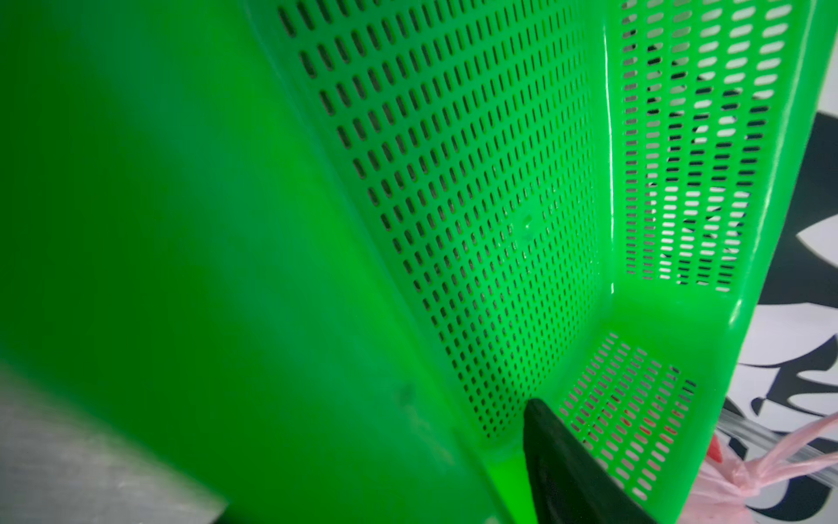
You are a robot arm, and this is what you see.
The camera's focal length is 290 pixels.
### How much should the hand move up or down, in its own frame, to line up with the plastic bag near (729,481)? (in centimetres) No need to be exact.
Down: 25 cm

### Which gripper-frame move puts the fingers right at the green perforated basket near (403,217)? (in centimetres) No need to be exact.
Left: 1 cm, up: 4 cm, forward: 6 cm

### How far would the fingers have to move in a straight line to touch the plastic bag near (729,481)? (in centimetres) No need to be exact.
About 42 cm

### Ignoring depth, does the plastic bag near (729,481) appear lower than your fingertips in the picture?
Yes

